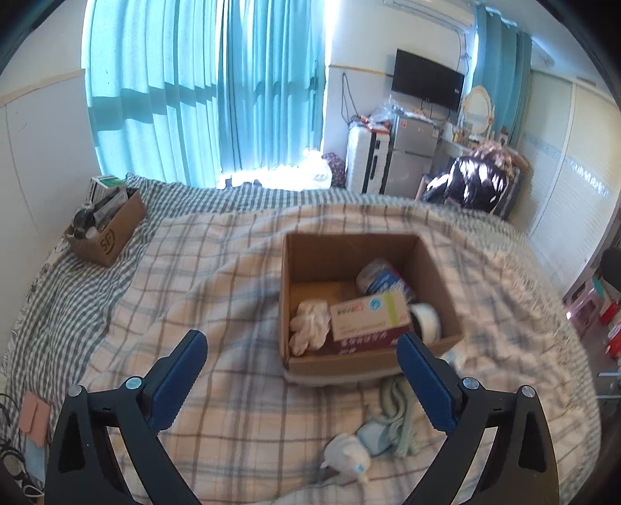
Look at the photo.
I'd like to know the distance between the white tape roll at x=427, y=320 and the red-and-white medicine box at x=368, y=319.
It comes to 80 millimetres.

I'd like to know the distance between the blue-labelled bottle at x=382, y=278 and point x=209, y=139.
It comes to 1835 millimetres.

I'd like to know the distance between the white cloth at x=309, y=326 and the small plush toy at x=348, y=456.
It comes to 166 millimetres.

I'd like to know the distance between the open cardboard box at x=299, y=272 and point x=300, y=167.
It comes to 1430 millimetres.

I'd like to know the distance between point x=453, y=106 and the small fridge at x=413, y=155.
It comes to 809 millimetres.

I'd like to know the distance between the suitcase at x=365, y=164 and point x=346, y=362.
It comes to 1818 millimetres.

